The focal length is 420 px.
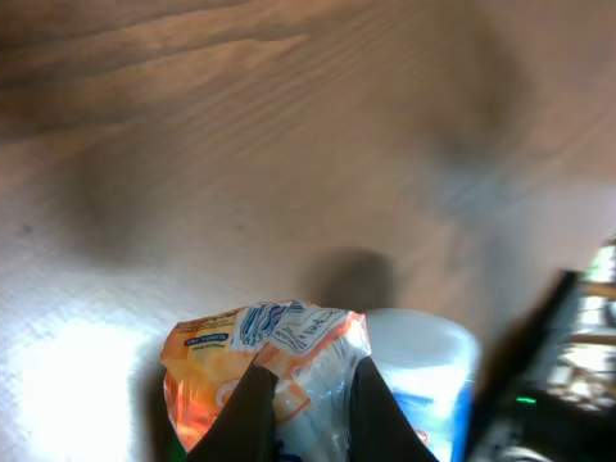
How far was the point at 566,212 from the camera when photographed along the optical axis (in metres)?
0.51

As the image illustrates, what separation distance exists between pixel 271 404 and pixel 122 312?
0.14m

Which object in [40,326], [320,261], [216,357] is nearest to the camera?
[216,357]

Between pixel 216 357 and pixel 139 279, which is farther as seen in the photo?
pixel 139 279

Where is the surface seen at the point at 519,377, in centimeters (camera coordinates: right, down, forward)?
(21.9, 15.3, 42.7)

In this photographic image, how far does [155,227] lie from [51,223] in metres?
0.04

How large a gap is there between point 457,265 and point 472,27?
0.19 metres

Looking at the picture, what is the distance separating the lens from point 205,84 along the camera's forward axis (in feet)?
0.64

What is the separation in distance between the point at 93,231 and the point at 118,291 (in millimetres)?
29

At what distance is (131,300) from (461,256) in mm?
277

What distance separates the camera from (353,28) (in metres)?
0.24

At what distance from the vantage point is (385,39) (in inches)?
10.35

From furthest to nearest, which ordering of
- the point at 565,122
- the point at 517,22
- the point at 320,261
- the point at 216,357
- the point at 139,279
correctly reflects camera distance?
the point at 565,122, the point at 517,22, the point at 320,261, the point at 139,279, the point at 216,357

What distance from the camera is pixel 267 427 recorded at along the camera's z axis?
6.8cm

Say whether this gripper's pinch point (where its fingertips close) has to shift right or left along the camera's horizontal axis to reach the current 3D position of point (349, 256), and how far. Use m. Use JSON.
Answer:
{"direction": "right", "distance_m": 0.027}

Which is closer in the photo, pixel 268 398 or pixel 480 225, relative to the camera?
pixel 268 398

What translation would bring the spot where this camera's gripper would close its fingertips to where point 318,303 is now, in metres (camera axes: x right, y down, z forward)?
(0.007, 0.012, 0.170)

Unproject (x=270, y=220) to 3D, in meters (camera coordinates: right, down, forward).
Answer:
(-0.021, -0.006, 0.231)

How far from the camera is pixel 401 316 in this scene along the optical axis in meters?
0.27

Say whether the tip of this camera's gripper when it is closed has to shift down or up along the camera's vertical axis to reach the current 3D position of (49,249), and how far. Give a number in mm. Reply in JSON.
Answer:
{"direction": "up", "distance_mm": 26}

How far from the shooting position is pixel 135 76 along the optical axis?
175 mm

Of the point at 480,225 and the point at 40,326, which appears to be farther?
the point at 480,225

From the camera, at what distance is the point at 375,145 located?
0.895 ft

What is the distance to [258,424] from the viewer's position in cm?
6.4

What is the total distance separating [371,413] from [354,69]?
8.84 inches

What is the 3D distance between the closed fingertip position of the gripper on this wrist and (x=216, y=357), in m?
0.03

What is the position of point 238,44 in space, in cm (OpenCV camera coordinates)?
(-3.4, -9.0, 20.1)
